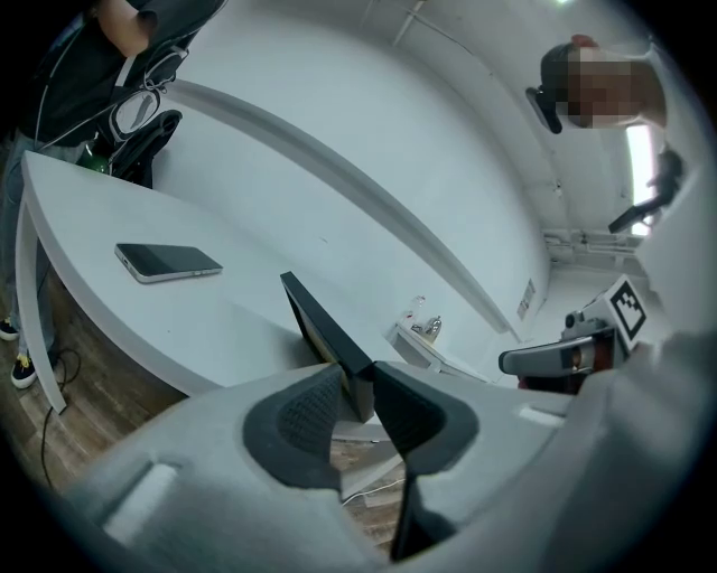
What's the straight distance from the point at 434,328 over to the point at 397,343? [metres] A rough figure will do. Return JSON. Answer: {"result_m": 0.33}
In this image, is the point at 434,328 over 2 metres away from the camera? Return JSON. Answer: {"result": false}
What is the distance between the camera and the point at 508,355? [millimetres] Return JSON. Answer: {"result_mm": 130}
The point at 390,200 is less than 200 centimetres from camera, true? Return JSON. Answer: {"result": true}
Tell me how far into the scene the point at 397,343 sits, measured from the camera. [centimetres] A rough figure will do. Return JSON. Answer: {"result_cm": 137}
